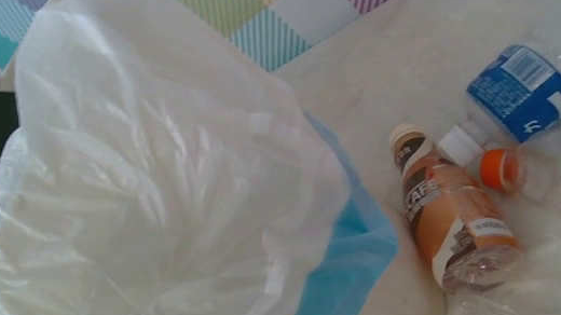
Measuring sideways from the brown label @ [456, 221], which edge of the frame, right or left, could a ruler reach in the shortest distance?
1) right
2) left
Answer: 1) right
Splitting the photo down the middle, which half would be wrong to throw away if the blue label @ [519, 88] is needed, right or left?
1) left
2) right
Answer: 2) right
